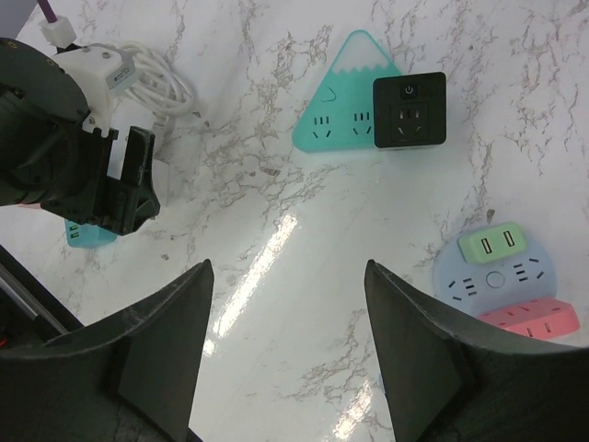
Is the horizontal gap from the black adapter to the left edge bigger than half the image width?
yes
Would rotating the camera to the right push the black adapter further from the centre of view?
no
